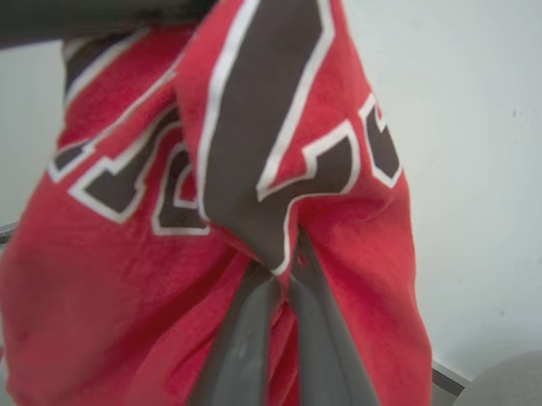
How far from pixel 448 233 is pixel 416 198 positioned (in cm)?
9.0

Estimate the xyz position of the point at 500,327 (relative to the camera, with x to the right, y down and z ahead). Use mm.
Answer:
(447, 242, 460)

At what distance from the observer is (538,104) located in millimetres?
373

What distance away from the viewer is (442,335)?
1.754ft

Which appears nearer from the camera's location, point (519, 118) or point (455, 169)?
point (519, 118)

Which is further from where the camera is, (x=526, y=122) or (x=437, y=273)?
(x=437, y=273)

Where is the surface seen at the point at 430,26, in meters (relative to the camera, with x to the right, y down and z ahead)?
(0.267, -0.298, 0.444)

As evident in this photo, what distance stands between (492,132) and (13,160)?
3.443 ft

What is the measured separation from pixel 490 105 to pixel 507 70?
0.178 ft

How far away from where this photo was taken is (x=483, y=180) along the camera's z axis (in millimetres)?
440

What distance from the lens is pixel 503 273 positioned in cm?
44.3

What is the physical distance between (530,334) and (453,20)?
22.60 inches

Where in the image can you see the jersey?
[187, 253]

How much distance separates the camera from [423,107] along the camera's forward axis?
480mm

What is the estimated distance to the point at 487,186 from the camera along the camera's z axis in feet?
1.436

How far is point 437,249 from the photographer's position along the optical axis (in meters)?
0.511

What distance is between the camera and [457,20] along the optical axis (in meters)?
0.418
